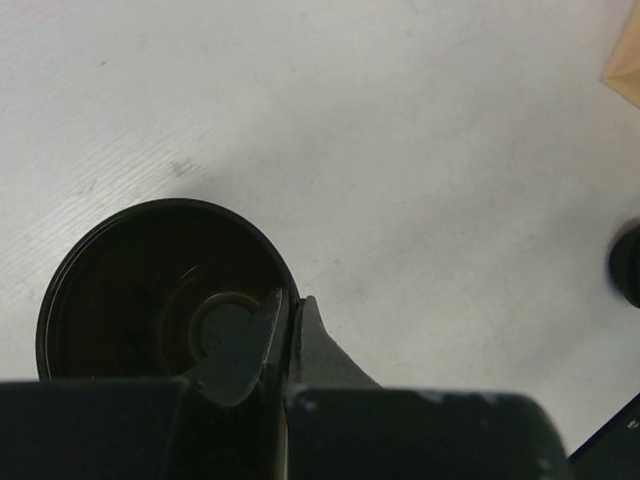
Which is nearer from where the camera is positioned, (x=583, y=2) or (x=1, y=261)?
(x=1, y=261)

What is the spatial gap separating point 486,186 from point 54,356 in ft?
1.12

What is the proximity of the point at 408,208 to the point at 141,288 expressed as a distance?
0.771 ft

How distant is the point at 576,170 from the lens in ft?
1.34

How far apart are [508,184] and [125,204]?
31.3 centimetres

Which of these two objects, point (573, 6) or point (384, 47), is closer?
point (384, 47)

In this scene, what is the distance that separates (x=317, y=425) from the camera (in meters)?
0.03

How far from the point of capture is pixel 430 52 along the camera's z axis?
355 mm

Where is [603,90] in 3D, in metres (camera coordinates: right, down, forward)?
(0.259, -0.137, 0.408)

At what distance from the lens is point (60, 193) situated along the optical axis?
28.8 centimetres

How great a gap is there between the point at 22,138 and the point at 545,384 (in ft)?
1.58

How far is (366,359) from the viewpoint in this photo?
367mm

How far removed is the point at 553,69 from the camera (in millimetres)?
391

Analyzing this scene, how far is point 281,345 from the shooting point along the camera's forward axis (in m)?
0.10

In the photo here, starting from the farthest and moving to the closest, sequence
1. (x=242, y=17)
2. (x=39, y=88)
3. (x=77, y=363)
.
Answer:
(x=242, y=17)
(x=39, y=88)
(x=77, y=363)

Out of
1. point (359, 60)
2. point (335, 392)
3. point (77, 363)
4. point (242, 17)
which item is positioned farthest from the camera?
point (359, 60)

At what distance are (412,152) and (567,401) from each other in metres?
0.30

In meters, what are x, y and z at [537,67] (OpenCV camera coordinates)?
(0.188, -0.149, 0.386)

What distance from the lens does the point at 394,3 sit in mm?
343

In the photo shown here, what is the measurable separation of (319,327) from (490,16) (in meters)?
0.36

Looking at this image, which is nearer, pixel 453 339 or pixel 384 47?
pixel 384 47

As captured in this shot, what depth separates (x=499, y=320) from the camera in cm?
40.2

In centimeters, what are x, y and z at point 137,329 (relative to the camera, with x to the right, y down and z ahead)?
(-8.1, 4.0, 19.1)
